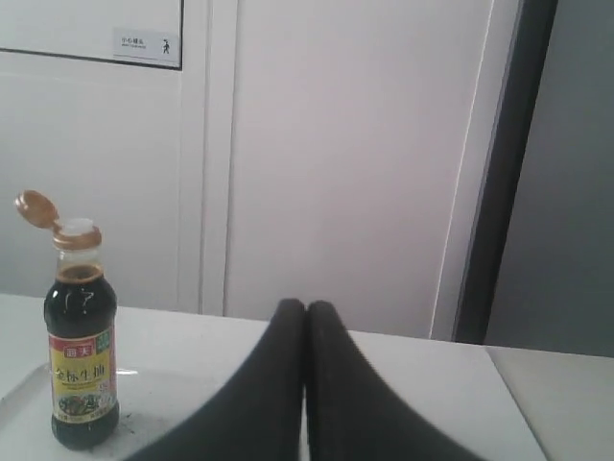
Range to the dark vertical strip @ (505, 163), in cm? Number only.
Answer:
106.7
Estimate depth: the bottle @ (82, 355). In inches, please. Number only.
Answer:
18.3
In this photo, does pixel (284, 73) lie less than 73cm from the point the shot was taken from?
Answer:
no
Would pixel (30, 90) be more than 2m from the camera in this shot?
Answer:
no
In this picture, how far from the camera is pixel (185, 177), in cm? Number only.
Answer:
114.2
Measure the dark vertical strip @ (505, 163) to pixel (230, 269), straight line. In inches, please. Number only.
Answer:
27.6
